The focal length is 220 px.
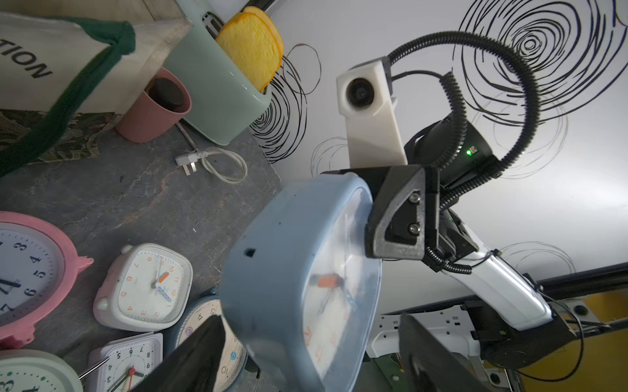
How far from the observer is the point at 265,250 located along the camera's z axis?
0.280ft

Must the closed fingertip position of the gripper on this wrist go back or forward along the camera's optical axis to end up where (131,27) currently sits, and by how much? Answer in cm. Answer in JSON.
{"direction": "forward", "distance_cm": 6.0}

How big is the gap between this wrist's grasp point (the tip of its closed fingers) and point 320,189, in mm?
55

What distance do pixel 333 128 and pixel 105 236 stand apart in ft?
1.811

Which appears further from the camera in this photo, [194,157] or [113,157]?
[194,157]

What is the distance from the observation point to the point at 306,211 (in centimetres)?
9.4

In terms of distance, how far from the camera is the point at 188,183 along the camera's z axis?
0.419m

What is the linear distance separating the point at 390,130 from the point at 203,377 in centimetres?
17.8

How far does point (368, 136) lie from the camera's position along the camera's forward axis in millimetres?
182

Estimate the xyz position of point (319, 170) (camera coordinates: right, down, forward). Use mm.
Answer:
(24, -83, 706)

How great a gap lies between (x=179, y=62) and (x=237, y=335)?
439mm

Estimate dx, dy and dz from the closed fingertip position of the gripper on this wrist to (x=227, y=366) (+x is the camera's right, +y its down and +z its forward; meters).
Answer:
(-0.124, 0.179, 0.224)

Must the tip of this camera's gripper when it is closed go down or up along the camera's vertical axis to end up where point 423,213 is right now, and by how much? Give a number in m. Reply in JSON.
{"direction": "up", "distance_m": 0.040}

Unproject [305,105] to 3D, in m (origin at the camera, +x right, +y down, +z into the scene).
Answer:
(-0.018, -0.260, 0.659)

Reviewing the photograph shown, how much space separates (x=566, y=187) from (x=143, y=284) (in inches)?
35.05

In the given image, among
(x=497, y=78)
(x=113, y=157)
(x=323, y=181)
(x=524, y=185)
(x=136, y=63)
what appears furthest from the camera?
(x=524, y=185)

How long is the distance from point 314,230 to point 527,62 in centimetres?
70.7

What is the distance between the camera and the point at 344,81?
169 mm

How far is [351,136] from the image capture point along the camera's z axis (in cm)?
18.8

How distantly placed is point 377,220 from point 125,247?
0.985 ft

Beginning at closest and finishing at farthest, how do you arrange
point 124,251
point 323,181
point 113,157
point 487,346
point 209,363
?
point 209,363, point 323,181, point 124,251, point 113,157, point 487,346

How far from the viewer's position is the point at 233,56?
406 mm

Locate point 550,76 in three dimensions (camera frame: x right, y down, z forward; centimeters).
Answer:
(53.8, -25.8, 49.3)

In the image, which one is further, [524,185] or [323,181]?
[524,185]

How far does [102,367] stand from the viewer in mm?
221

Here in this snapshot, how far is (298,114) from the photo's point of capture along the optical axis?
0.672 metres
